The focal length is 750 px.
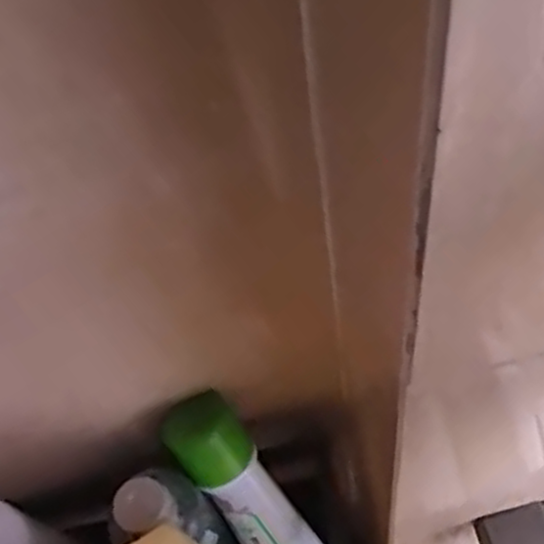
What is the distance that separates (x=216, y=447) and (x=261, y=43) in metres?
0.216

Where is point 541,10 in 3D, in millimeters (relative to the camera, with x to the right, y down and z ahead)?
(38, -37, 103)

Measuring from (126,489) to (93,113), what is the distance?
0.198m

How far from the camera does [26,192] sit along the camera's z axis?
0.344 m

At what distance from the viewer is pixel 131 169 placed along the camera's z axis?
0.370 metres

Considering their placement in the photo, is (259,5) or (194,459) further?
(194,459)

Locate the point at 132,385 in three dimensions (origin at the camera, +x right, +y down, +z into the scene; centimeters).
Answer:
(-8.5, 6.9, 47.0)

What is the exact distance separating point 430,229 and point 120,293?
0.310 metres

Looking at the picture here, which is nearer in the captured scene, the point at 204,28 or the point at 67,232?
the point at 204,28

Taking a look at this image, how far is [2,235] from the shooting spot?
35.7 cm

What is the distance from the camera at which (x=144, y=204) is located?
1.291 feet

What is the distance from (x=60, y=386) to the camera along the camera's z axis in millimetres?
448

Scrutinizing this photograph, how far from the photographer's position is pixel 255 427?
0.506 meters

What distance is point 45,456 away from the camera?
47.7 centimetres

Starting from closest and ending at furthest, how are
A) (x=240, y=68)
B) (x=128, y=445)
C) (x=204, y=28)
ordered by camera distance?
1. (x=204, y=28)
2. (x=240, y=68)
3. (x=128, y=445)

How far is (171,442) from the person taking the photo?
0.434 metres

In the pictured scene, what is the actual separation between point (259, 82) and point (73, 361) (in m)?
0.192

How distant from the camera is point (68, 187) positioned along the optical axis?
355 millimetres

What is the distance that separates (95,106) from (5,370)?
0.175 meters

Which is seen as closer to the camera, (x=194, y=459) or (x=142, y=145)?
(x=142, y=145)

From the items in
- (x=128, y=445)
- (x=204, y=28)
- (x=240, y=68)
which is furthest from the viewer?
(x=128, y=445)

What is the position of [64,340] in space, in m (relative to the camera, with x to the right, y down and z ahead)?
(-0.114, 0.038, 0.430)

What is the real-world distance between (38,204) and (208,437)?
0.507ft
